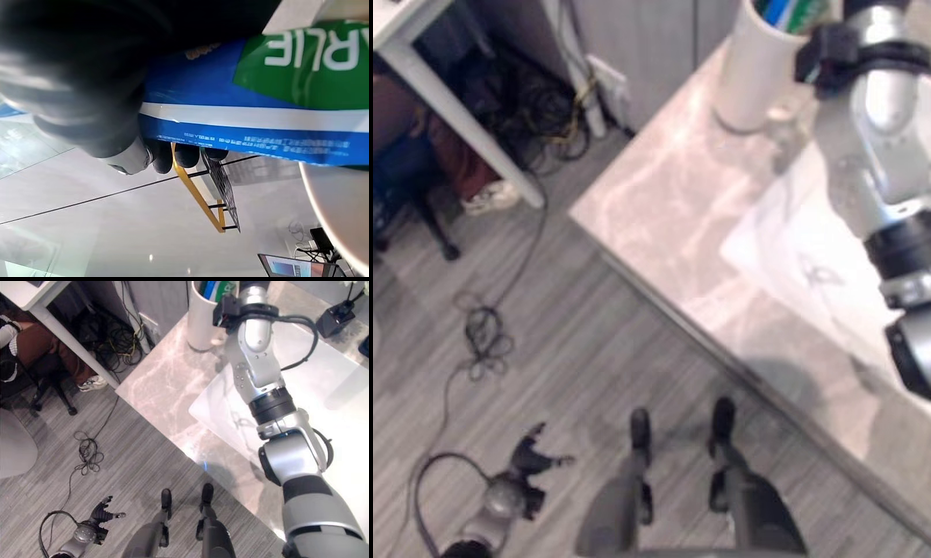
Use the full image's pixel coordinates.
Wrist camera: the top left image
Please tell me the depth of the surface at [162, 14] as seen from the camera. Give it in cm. 7.0
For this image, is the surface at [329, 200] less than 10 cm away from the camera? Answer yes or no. Yes
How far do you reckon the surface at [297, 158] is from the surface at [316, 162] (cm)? 0.6
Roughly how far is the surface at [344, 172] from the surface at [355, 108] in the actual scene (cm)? 2.6
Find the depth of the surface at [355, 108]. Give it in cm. 5.8
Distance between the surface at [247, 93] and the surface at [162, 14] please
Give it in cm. 4.4
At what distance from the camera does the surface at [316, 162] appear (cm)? 6.4
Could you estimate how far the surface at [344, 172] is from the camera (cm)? 7.0
